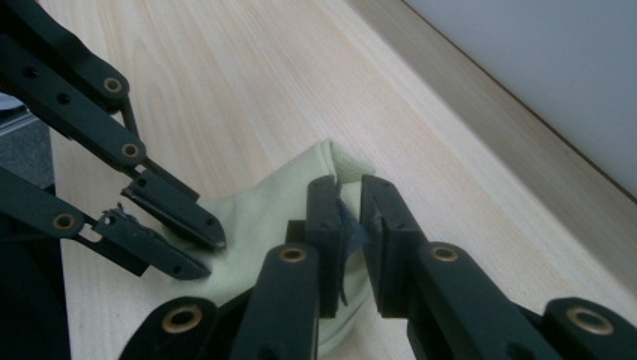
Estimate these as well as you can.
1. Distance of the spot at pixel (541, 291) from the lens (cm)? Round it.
13
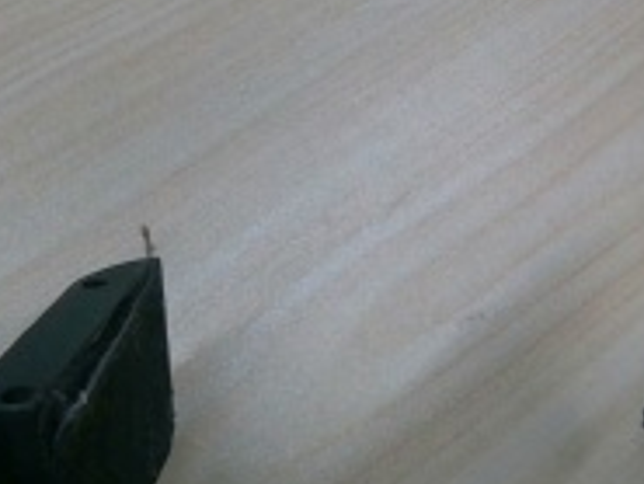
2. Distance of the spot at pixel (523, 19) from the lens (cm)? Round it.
15
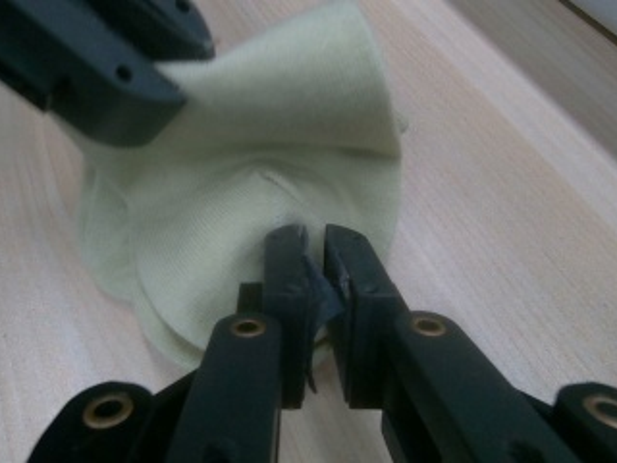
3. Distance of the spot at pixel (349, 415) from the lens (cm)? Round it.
11
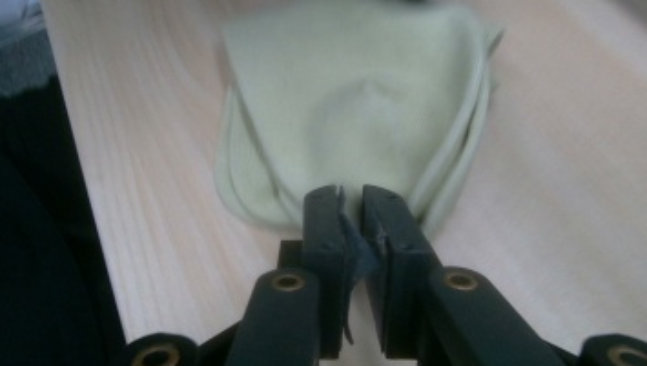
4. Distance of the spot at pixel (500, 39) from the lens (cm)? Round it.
15
